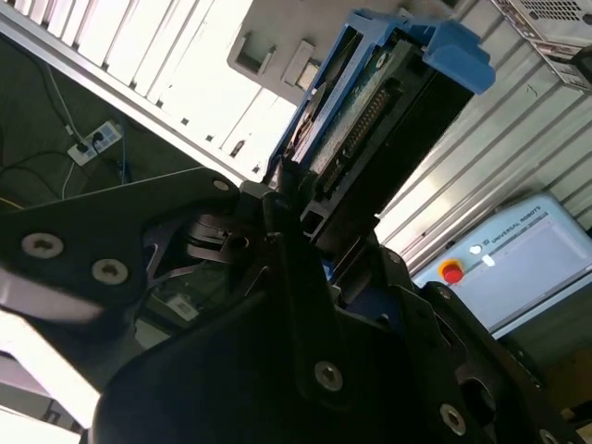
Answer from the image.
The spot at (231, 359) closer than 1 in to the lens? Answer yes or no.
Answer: No.
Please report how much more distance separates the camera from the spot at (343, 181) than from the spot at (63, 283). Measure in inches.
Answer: The spot at (343, 181) is 2.3 in farther back.
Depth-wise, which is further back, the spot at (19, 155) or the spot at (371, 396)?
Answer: That would be the spot at (19, 155).
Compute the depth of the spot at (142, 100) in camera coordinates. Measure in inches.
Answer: 19.4 in, roughly.
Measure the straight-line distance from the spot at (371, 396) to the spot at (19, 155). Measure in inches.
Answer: Estimated: 69.9 in.
